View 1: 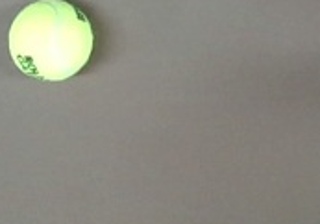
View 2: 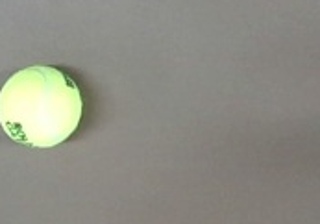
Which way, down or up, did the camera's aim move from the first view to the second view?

up

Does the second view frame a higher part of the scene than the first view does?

yes

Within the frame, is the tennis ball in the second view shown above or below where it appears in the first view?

below

